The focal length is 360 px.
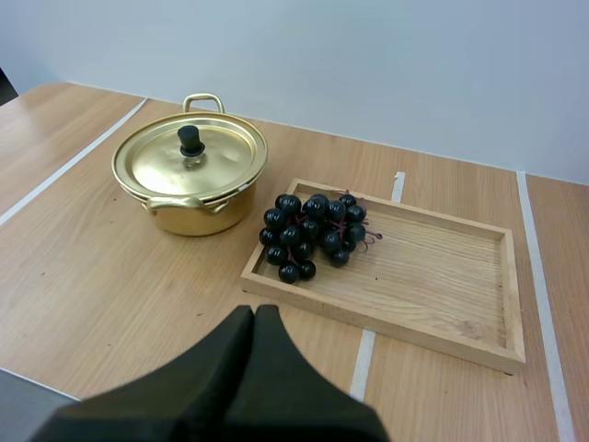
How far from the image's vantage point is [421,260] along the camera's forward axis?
38.8 centimetres

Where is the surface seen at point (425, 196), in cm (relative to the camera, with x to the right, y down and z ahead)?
(17.0, -3.7, 47.2)

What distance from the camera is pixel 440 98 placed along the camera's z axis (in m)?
0.474

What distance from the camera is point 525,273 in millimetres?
388

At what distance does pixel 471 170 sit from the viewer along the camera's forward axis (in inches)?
20.09

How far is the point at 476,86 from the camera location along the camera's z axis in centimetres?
44.9

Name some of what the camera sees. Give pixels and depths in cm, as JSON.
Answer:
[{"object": "wooden tray", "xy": [433, 267], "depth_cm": 38.1}]

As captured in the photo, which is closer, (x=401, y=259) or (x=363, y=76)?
(x=401, y=259)

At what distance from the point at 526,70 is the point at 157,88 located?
55.1 centimetres

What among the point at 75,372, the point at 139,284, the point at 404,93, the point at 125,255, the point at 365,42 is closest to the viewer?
the point at 75,372

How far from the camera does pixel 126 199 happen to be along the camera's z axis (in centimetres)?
45.6

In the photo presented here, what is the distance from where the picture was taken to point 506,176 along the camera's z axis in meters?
0.503

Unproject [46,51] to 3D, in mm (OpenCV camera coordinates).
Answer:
(-445, -309, 628)

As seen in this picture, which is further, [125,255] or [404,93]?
[404,93]

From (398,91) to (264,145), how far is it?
0.689ft

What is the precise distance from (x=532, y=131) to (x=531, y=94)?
0.053 meters

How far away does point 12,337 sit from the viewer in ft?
1.075

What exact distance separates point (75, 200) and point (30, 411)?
0.839 ft
